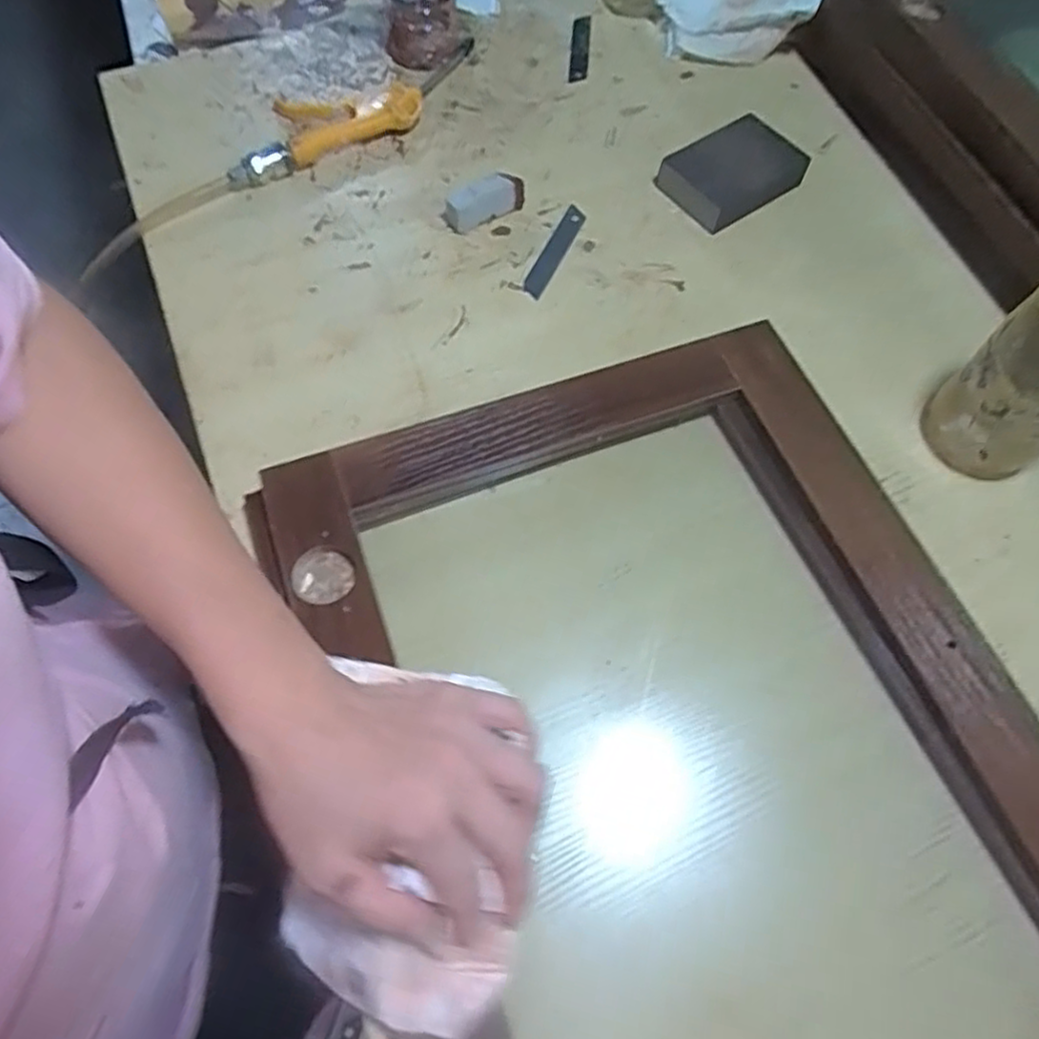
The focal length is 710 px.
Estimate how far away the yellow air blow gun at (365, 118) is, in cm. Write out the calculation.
Opposite edges: (230, 185), (473, 37)
Physical span ≈ 24.1 cm
Apparent span = √((473 − 230)² + (185 − 37)²) = 285 px
Depth = focal length × physical span / apparent span = 710 × 24.1 / 285 = 60.0 cm
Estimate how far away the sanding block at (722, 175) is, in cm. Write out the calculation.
Opposite edges: (676, 205), (790, 141)
Physical span ≈ 10.4 cm
Apparent span = √((790 − 676)² + (205 − 141)²) = 131 px
Depth = focal length × physical span / apparent span = 710 × 10.4 / 131 = 56.4 cm
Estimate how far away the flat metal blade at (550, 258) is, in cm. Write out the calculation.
Opposite edges: (579, 209), (528, 295)
Physical span ≈ 7.7 cm
Apparent span = √((579 − 528)² + (295 − 209)²) = 100 px
Depth = focal length × physical span / apparent span = 710 × 7.7 / 100 = 54.7 cm
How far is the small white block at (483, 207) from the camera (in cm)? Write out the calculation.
Opposite edges: (443, 219), (524, 183)
Physical span ≈ 6.8 cm
Apparent span = √((524 − 443)² + (219 − 183)²) = 89 px
Depth = focal length × physical span / apparent span = 710 × 6.8 / 89 = 54.2 cm
